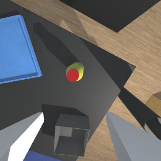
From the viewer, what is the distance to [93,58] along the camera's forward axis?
0.309 meters

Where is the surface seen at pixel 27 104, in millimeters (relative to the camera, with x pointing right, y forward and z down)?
(-223, 381, 101)

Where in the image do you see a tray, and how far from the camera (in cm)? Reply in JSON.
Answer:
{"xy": [8, 52], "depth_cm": 32.2}

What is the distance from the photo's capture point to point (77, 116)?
0.375 metres

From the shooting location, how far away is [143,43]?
90.5cm

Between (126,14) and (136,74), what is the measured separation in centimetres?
68.8

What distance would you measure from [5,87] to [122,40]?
105.8cm

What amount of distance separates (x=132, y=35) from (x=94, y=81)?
905mm

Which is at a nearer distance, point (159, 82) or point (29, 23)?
point (29, 23)

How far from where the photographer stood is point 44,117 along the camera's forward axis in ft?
1.295

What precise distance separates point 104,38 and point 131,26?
0.299 metres

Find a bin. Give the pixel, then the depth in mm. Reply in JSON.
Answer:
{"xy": [70, 136], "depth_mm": 413}

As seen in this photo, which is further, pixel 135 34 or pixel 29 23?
pixel 135 34

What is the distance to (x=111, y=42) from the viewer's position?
926mm

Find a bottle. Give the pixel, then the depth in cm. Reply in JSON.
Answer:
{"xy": [74, 73], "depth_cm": 20.7}

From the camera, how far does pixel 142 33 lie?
88.0cm

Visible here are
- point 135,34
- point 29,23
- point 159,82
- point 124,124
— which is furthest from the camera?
point 159,82

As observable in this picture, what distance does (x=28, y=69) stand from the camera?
0.335m

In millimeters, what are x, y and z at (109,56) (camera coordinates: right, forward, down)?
(108, 303, -87)

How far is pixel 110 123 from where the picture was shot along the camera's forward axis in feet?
0.244
